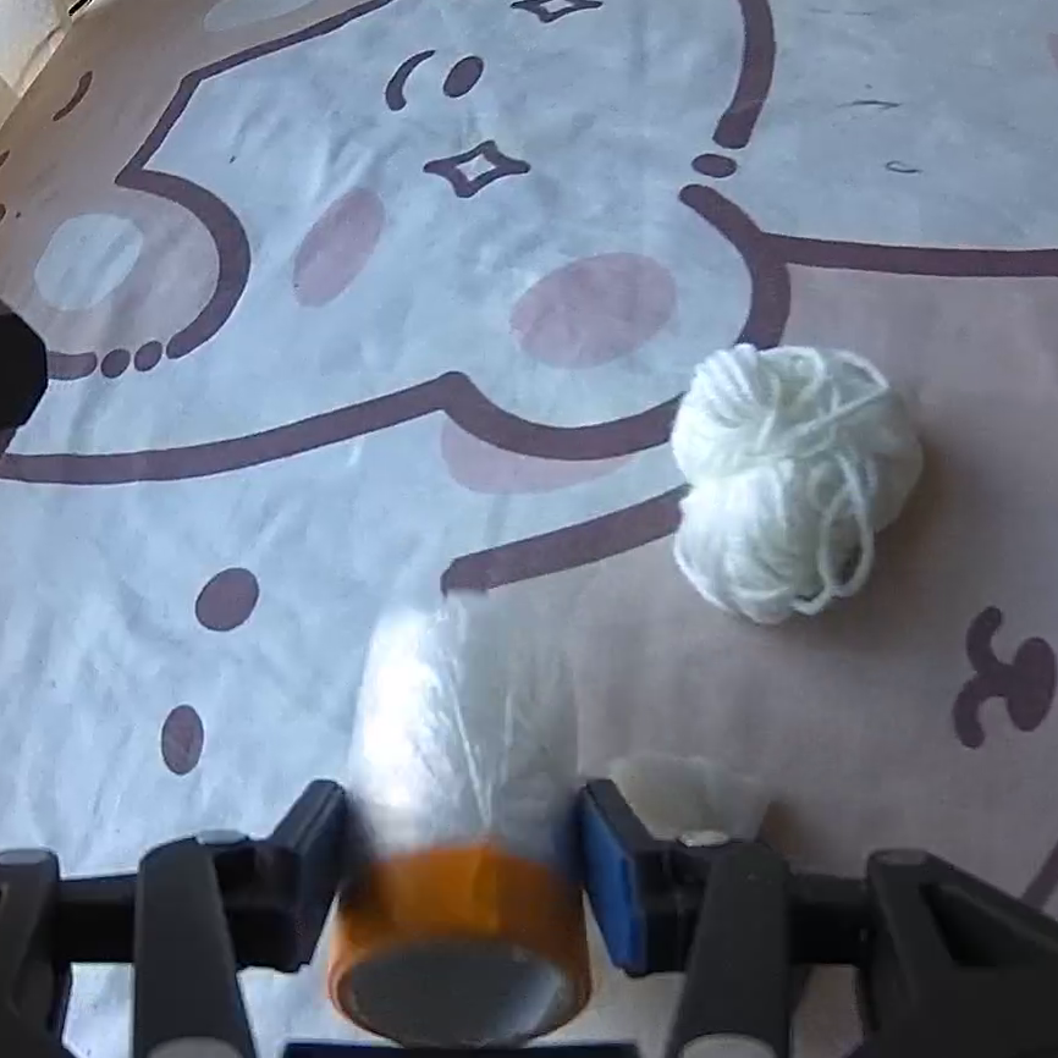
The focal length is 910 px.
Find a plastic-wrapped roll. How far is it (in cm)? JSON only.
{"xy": [459, 944], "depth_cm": 11.4}
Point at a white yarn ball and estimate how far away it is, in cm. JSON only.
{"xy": [799, 453], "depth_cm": 19.5}
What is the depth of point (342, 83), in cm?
33.6
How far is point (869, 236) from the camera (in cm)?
25.6
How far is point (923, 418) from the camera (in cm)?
23.2
